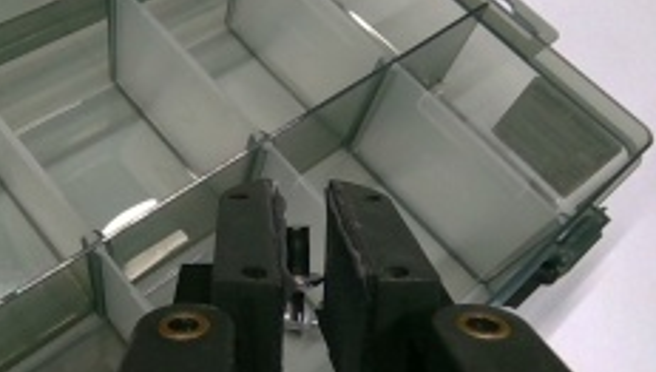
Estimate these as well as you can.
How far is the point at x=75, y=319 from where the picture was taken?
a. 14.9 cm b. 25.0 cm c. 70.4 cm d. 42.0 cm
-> a. 14.9 cm
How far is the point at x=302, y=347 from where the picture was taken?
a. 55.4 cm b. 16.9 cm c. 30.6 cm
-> b. 16.9 cm
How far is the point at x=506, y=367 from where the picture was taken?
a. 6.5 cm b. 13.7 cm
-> a. 6.5 cm
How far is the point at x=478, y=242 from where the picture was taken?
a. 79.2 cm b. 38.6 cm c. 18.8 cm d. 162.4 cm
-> c. 18.8 cm
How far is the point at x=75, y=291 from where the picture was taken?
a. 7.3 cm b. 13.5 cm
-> b. 13.5 cm
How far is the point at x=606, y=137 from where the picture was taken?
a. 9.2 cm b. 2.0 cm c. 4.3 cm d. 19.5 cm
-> d. 19.5 cm
